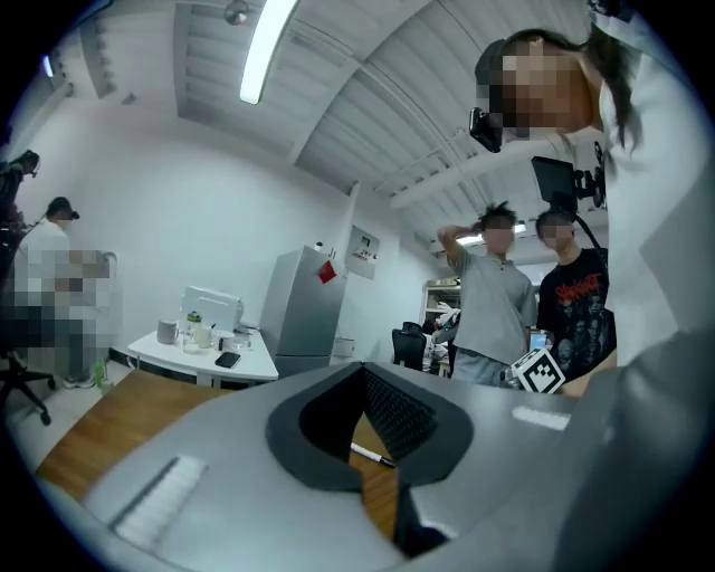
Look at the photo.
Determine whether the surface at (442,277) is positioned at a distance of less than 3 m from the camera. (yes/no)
no

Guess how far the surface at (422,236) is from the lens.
roughly 3.54 m

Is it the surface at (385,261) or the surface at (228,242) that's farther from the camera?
the surface at (385,261)

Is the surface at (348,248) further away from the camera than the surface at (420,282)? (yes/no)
no

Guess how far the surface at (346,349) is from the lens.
roughly 1.91 m

